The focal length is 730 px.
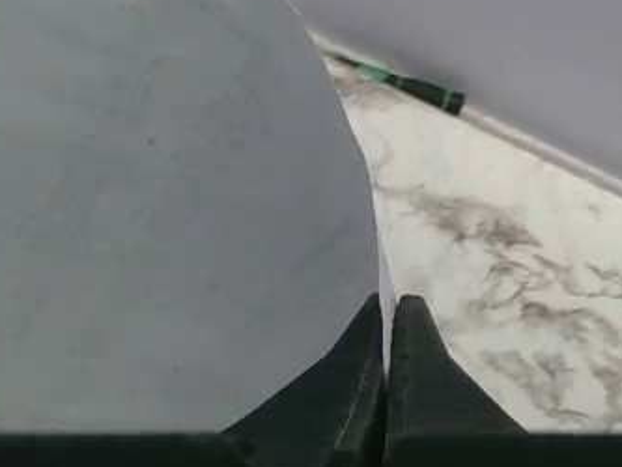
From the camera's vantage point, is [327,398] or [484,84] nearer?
[327,398]

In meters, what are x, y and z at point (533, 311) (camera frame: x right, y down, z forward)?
(0.146, 0.051, 0.468)

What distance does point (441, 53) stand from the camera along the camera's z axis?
0.487 m

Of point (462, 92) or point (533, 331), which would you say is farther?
point (462, 92)

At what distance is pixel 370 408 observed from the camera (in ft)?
0.292

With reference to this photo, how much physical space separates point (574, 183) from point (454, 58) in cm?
13.4

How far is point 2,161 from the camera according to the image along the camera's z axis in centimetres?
27.7

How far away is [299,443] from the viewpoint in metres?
0.077

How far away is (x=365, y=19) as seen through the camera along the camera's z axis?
1.563 ft

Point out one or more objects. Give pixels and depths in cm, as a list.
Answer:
- white sheet-music page (68, 174): 27.5 cm

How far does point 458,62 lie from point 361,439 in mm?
445

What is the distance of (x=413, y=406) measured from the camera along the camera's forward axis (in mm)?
87

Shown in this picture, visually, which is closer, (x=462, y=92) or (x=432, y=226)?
(x=432, y=226)

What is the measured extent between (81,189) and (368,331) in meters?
0.181

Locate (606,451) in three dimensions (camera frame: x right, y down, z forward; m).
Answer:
(0.013, 0.010, 0.032)

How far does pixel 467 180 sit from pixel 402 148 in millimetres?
52

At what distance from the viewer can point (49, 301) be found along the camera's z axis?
11.27 inches

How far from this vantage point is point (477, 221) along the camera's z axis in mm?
479
